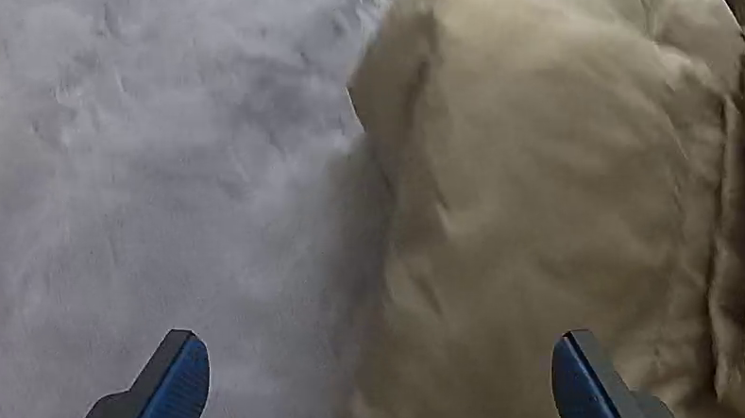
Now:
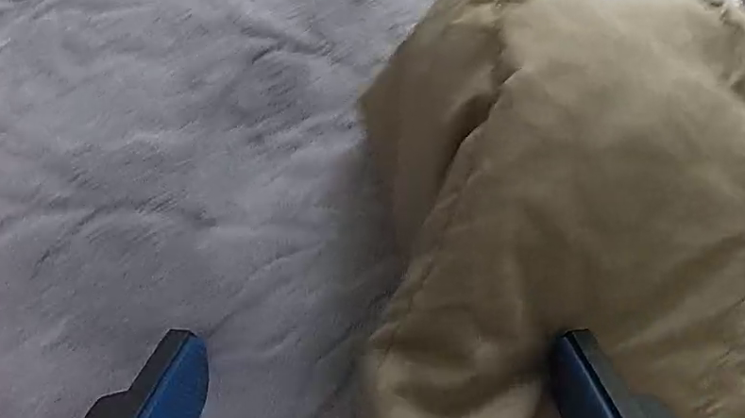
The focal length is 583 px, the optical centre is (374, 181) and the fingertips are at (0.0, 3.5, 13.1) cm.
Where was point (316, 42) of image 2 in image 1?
[306, 66]
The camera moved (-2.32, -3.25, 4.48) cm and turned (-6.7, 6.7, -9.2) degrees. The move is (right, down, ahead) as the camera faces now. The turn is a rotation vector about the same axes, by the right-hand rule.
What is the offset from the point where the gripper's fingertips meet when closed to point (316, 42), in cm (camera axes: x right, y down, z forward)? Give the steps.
Same point in image 1: (306, 66)
Lens distortion: small
With the camera's turn undone = (306, 66) rotated by (6.7, -6.7, 9.2) degrees = (259, -25)
Parallax in y = -25 - 42 = -67 px
Pixels from centre = -25 - 181 = -206 px
Depth = (focal length * move down - pixels from centre * move ahead) / parallax = (583 * (-3.25) - (-206) * 4.48) / (-67) = (-1894.75 - (-922.88)) / (-67) = -971.87 / (-67) = 14.5 cm
Right of the camera = (x - centre x) * depth / focal length = (316 - 374) * 14.5 / 583 = -1.4 cm
Down from the camera = (y - centre y) * depth / focal length = (42 - 181) * 14.5 / 583 = -3.5 cm
From the fingertips = (right, down, depth) - fingertips = (-1.4, -3.5, 14.5) - (0.0, 3.5, 13.1) = (-1.4, -7.0, 1.4) cm
Between the fingers? no
